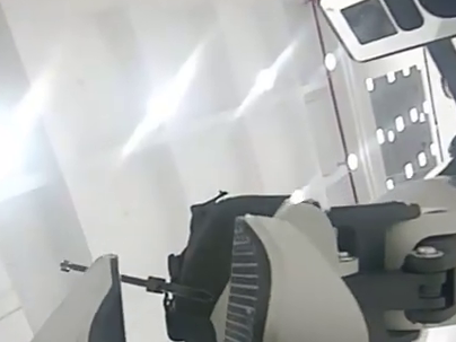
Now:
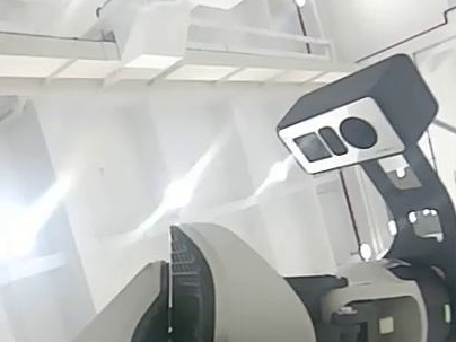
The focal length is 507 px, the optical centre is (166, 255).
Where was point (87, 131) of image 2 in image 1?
[63, 40]
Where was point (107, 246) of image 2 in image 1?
[91, 164]
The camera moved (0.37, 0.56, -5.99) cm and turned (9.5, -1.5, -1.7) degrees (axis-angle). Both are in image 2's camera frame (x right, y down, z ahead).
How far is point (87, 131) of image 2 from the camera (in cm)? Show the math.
In image 1: (63, 40)
Lens distortion: small
With the camera's turn undone = (63, 40) rotated by (-9.5, 1.5, 1.7) degrees = (87, 132)
Parallax in y = 132 − 131 = 1 px, too small to triangulate
Estimated depth ≈ 593.0 cm
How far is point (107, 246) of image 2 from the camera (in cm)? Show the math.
In image 1: (91, 164)
Lens distortion: small
With the camera's turn undone = (91, 164) rotated by (-9.5, 1.5, 1.7) degrees = (107, 247)
Parallax in y = 247 − 246 = 1 px, too small to triangulate
Estimated depth ≈ 595.4 cm
